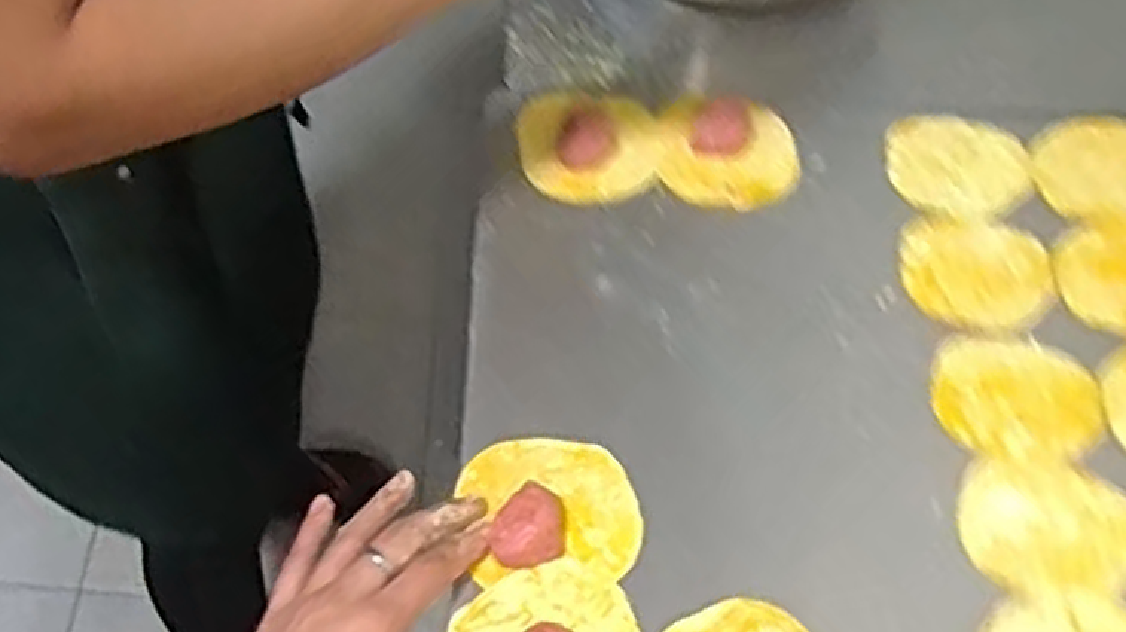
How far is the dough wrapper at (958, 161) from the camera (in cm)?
65.3
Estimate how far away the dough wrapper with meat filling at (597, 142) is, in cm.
65.3
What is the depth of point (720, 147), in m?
0.640
